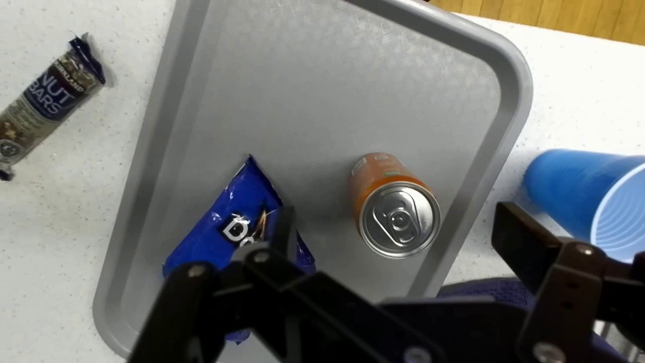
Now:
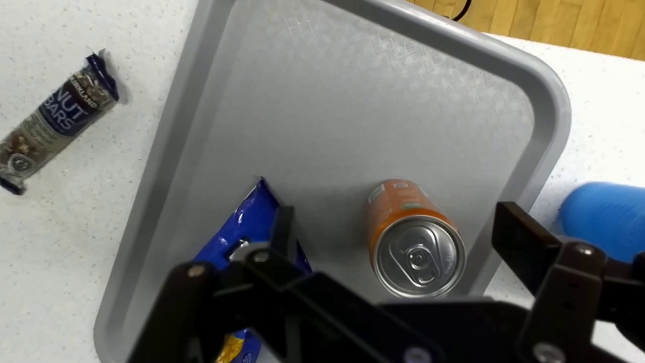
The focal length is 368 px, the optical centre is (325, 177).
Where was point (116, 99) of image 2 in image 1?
[102, 82]
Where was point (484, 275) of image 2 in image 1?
[457, 237]
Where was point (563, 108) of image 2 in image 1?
[526, 82]
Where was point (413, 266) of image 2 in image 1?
[395, 228]
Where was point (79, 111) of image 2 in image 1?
[66, 95]
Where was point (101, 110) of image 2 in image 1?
[87, 93]
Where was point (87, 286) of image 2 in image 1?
[83, 267]
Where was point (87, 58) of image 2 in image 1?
[71, 42]
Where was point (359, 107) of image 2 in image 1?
[340, 85]
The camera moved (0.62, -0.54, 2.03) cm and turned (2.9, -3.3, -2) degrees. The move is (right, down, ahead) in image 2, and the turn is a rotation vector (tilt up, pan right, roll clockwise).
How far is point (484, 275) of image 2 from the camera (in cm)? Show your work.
Match in image 1: (457, 237)
Lens distortion: small
Without the rotation = (457, 237) rotated by (-2.9, 3.3, 2) degrees = (480, 263)
Disparity in y = 263 - 275 = -12 px
Pixels from centre = 263 - 177 = 86 px
Depth = (focal length * move down - pixels from centre * move ahead) / disparity = (368 * (-0.54) - 86 * 2.03) / (-12) = (-198.72 - 174.58) / (-12) = -373.3 / (-12) = 31.1 cm
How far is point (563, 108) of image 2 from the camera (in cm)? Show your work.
Match in image 1: (526, 82)
Lens distortion: small
Without the rotation = (526, 82) rotated by (-2.9, 3.3, 2) degrees = (555, 106)
Disparity in x = 555 - 563 = -8 px, too small to triangulate
Depth ≈ 27.9 cm
